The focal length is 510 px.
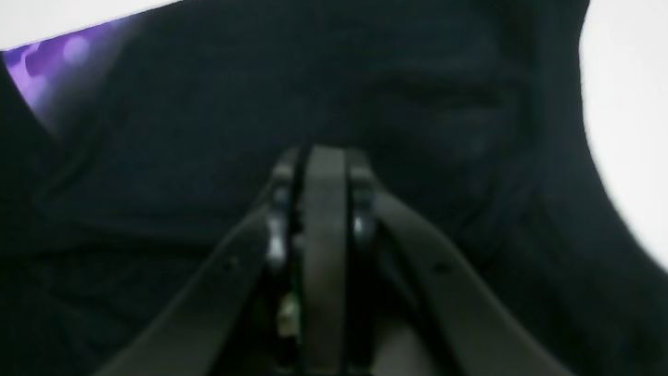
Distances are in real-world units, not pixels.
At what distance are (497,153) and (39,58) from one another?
0.221 metres

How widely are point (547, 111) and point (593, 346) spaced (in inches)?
4.01

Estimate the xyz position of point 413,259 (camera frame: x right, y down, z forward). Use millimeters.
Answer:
(13, 12, 86)

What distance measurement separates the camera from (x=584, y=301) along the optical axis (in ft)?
0.700

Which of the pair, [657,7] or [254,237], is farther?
[657,7]

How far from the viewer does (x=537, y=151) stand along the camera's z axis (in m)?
0.219

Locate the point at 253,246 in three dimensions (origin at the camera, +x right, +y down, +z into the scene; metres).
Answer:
(-0.015, 0.011, 0.092)

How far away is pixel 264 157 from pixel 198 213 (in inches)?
1.43

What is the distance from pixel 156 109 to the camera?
226 millimetres

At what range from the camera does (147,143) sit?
0.721ft

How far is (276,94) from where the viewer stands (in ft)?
0.718

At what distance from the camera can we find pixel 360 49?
22.9 cm

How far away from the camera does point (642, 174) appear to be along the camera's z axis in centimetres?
21.7

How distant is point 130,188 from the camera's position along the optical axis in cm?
21.7

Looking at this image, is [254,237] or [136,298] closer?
[254,237]

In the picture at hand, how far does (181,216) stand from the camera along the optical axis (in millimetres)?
213

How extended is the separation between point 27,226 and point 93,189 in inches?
1.35

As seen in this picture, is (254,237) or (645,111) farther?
(645,111)

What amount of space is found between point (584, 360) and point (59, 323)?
228 mm

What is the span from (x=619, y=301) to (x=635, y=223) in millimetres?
34

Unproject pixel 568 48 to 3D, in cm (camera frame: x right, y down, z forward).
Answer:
(10.0, -5.9, 22.2)
